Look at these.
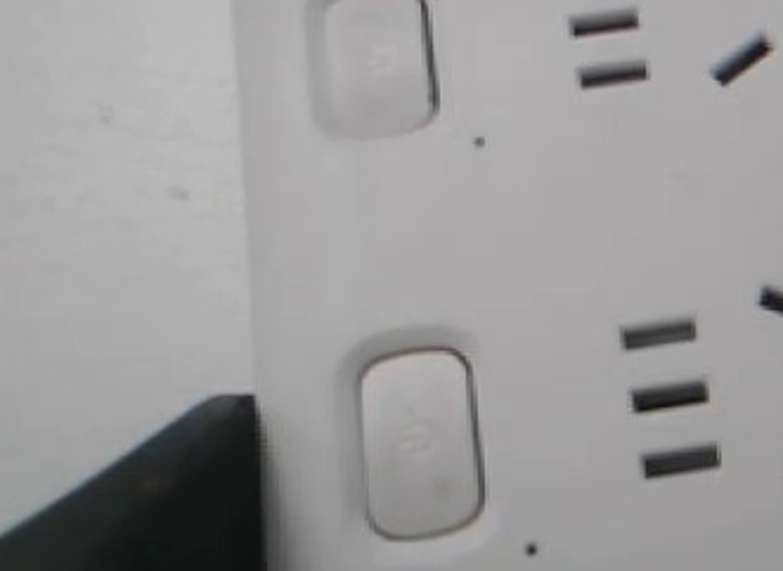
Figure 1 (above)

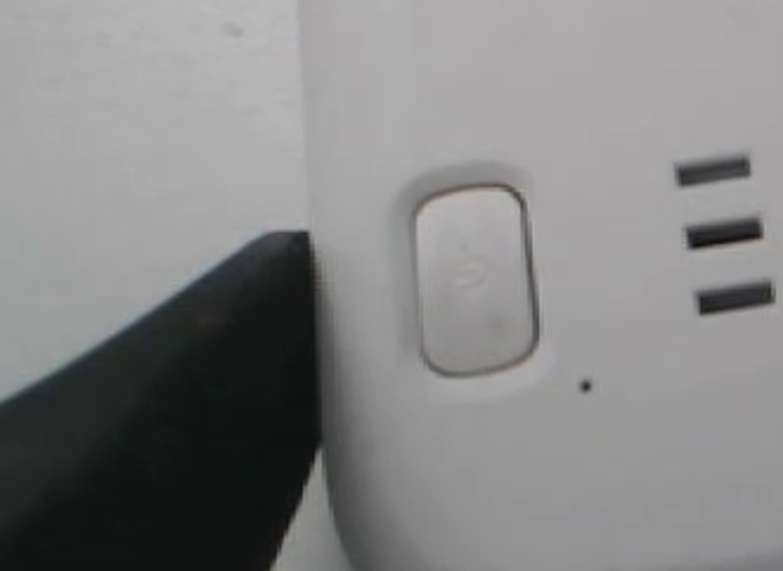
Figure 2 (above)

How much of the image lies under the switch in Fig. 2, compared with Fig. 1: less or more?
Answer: more
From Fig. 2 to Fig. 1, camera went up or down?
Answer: up
